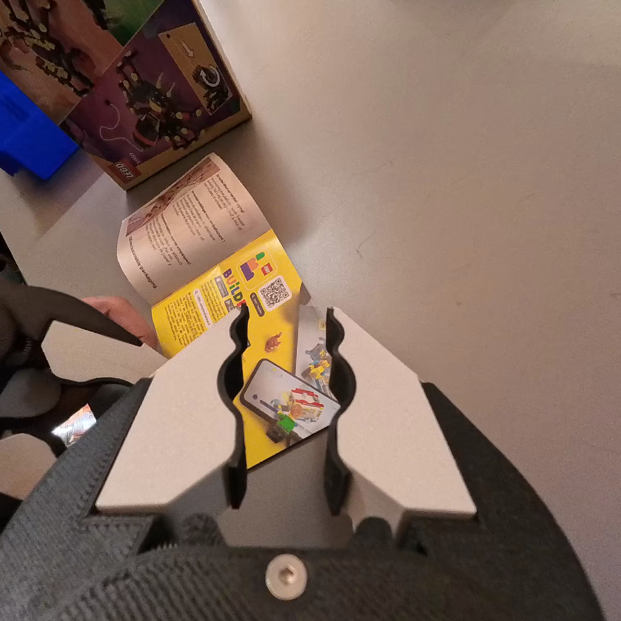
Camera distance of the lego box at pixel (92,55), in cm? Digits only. 24.8
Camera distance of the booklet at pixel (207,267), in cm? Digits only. 24.1
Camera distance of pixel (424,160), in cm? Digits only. 23.1
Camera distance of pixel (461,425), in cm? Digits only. 8.0
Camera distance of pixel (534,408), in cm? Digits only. 15.0
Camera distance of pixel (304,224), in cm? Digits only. 24.0
